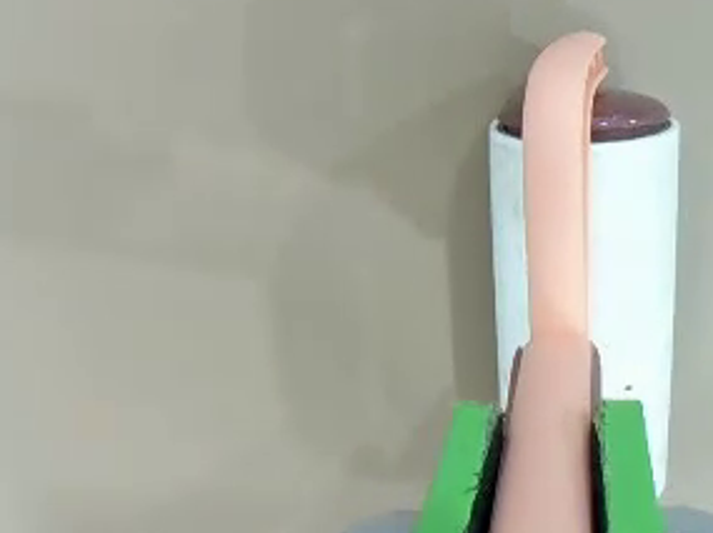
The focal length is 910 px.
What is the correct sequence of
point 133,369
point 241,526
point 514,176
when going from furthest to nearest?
point 241,526
point 133,369
point 514,176

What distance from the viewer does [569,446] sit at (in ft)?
0.451

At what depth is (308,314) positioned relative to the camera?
0.219 meters

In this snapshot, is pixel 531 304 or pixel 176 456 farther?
pixel 176 456

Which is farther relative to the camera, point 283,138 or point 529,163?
point 283,138

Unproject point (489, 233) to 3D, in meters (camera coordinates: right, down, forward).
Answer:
(0.033, -0.008, 0.225)

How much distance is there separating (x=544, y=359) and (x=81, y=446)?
119 millimetres

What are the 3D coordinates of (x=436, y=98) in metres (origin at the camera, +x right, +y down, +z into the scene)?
(0.018, -0.039, 0.209)

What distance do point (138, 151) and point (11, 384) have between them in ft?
0.206

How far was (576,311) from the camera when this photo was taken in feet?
0.531

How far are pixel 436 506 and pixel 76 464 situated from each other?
12.3 centimetres

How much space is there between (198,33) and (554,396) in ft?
0.348

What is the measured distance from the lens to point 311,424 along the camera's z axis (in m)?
0.230

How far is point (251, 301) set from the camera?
8.43 inches

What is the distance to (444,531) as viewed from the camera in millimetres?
118

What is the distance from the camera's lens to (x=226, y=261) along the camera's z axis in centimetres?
20.9

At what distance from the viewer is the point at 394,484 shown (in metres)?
0.243

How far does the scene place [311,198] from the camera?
0.209 m

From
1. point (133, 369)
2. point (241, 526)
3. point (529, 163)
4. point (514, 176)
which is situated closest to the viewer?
point (529, 163)

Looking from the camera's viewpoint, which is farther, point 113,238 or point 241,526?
point 241,526

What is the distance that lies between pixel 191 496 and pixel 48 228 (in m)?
0.078

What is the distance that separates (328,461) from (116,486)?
5.6 centimetres

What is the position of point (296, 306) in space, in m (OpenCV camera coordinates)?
(-0.015, 0.010, 0.217)
